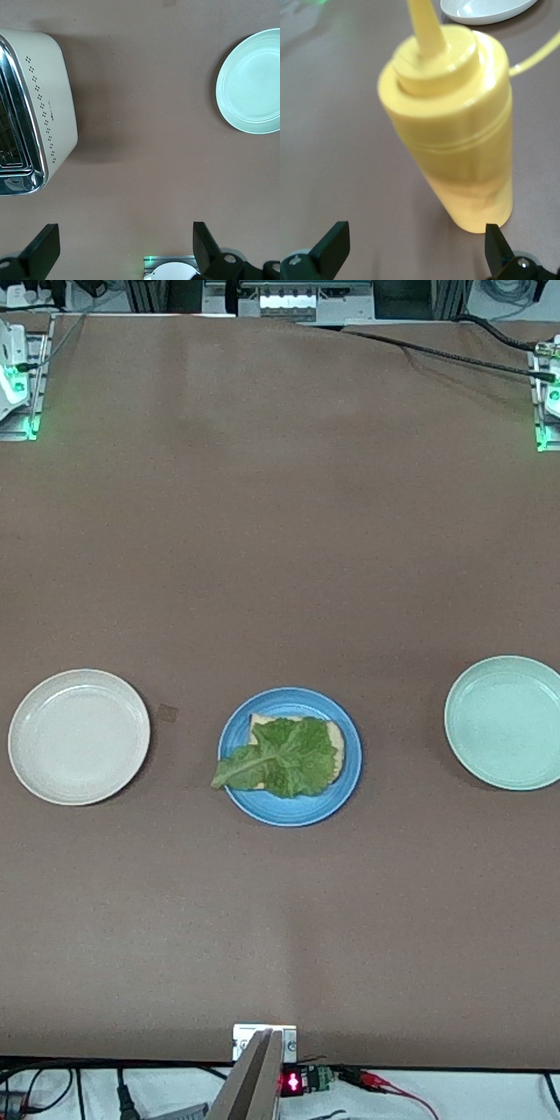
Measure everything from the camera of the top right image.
For the TCP to aim directly at the yellow squeeze bottle at (451,132), the required in-plane correction is 17 mm right and 72 mm up.
